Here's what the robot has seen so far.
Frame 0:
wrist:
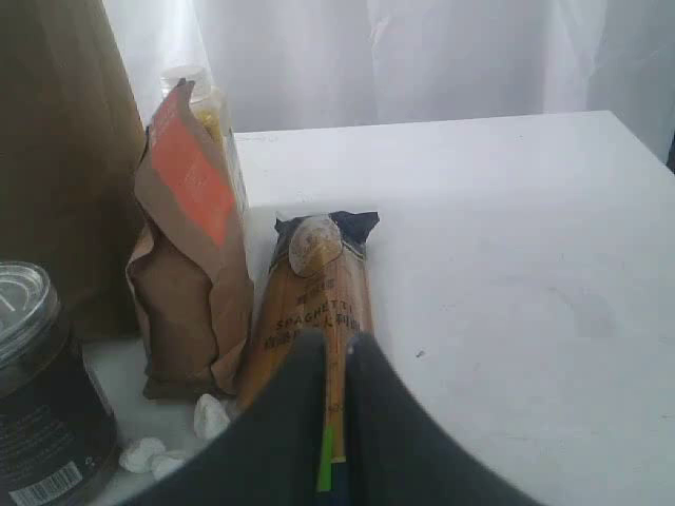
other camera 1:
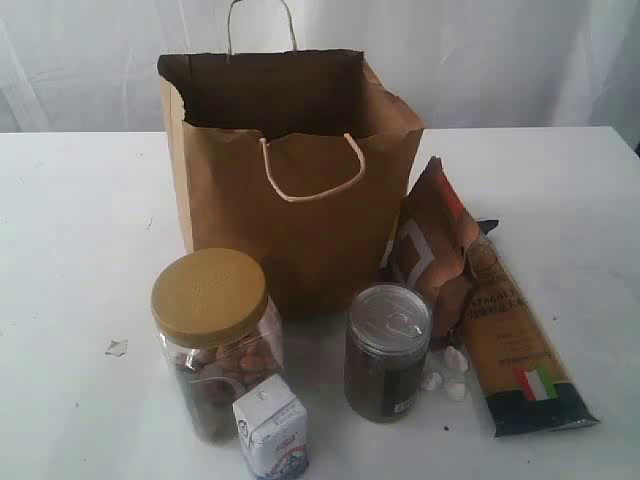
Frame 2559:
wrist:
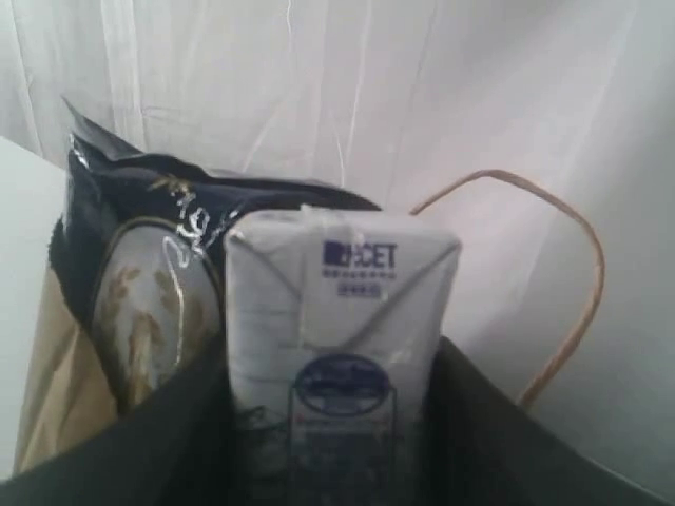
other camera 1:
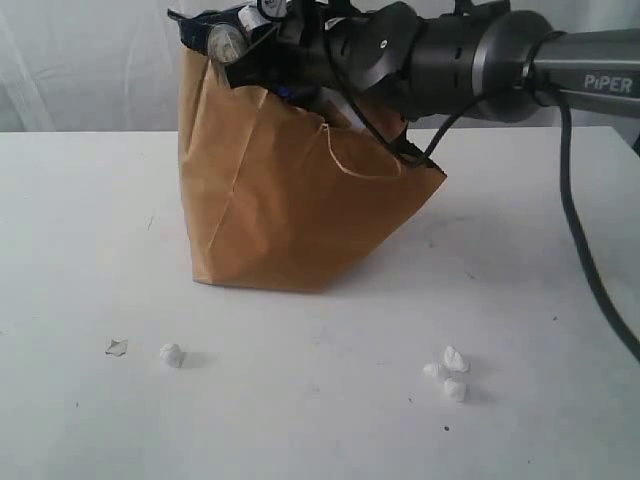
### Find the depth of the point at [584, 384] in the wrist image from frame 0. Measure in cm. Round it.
I'd say 31 centimeters.

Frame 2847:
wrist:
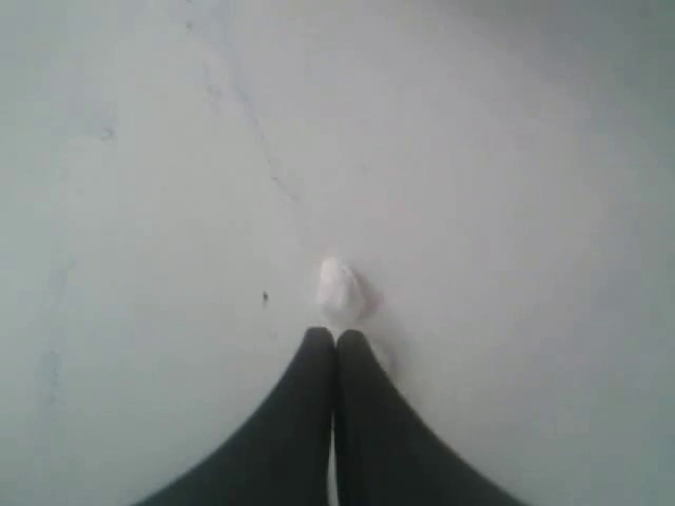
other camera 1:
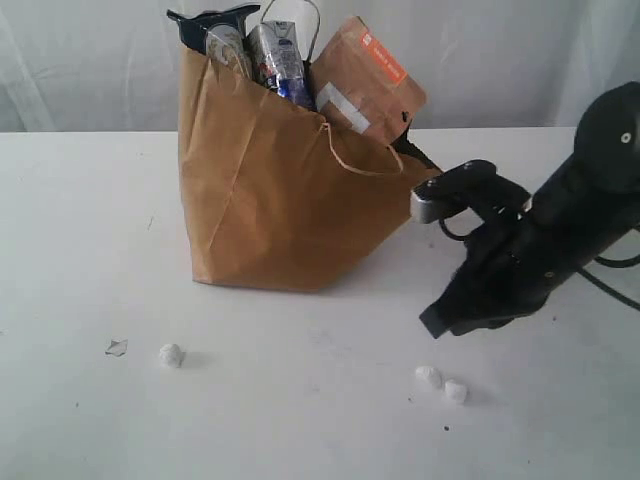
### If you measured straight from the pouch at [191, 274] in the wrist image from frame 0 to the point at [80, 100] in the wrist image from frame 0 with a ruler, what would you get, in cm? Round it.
Close to 16 centimeters.

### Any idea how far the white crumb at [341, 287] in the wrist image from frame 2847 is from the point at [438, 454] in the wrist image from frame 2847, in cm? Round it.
~14 centimeters

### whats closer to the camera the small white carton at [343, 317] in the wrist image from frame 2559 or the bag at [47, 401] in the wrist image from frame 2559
The small white carton is in front.

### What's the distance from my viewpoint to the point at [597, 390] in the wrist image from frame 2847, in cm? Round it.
Looks like 20 centimeters.

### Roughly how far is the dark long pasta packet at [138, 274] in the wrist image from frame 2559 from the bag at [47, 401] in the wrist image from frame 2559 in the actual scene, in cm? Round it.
About 5 centimeters, straight-line.

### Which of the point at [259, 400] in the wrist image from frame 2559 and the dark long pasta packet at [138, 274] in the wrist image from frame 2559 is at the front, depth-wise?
Closer: the point at [259, 400] in the wrist image from frame 2559

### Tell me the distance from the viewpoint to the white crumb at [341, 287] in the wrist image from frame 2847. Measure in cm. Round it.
Estimated at 21 centimeters.

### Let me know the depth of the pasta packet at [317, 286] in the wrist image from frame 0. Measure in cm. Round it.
Approximately 37 centimeters.

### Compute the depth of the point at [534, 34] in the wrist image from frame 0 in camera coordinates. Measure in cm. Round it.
Maybe 67 centimeters.

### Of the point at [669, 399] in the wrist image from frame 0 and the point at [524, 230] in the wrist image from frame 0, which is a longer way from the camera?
The point at [524, 230] in the wrist image from frame 0 lies farther out.

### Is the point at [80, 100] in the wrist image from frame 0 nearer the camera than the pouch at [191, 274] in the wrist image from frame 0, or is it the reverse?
Pretty sure it's the pouch at [191, 274] in the wrist image from frame 0.

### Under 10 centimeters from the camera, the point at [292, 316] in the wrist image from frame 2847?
No

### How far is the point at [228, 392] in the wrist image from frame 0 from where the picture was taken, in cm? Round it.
It's about 33 centimeters away.

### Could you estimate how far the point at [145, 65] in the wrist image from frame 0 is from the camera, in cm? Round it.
I'd estimate 80 centimeters.

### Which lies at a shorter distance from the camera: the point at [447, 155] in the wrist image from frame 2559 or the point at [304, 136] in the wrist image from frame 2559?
The point at [447, 155] in the wrist image from frame 2559 is nearer.

